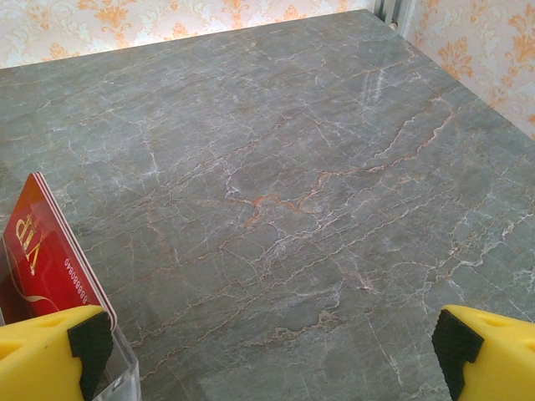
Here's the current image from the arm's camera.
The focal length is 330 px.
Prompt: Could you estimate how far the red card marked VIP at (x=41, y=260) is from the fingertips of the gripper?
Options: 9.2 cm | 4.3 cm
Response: 9.2 cm

